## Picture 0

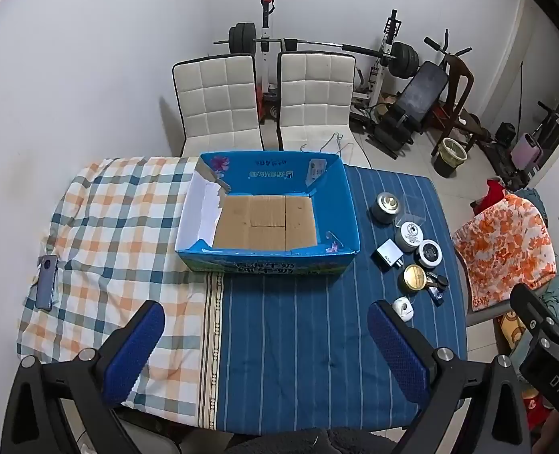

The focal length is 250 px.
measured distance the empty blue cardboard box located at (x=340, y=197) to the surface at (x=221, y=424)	54 centimeters.
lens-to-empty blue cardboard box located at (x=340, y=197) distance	53 centimeters.
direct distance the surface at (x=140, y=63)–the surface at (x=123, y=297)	105 centimeters.
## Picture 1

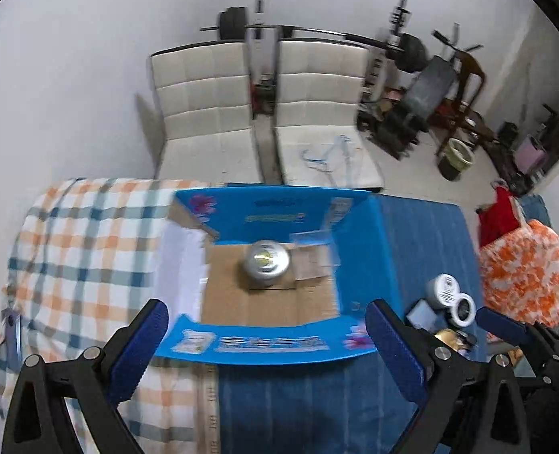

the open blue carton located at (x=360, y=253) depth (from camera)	40 centimeters.
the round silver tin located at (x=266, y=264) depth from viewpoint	39 centimeters.
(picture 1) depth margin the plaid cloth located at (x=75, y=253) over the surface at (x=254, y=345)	9 centimeters.
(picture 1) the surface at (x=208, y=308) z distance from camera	39 centimeters.
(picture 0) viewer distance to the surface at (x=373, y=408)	38 centimeters.
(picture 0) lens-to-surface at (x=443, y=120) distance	171 centimeters.
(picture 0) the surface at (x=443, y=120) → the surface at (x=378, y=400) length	226 centimeters.
